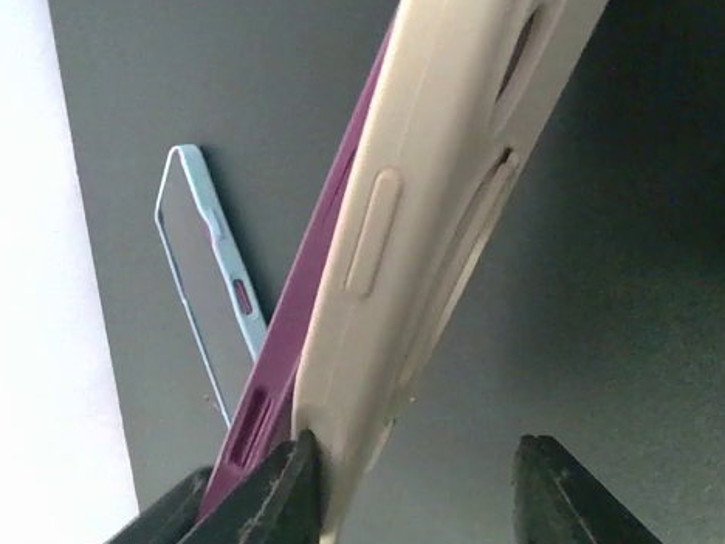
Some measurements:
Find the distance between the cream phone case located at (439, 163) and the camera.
Approx. 67 millimeters.

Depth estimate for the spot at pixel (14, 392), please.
Approx. 637 millimeters.

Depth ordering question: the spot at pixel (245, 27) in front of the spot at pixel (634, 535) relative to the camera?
No.

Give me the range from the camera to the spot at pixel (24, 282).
Approx. 637 millimeters.

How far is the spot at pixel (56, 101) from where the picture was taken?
Approx. 647 millimeters.

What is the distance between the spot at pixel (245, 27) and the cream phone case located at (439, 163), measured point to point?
Approx. 225 millimeters.

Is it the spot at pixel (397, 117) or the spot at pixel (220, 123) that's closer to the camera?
The spot at pixel (397, 117).

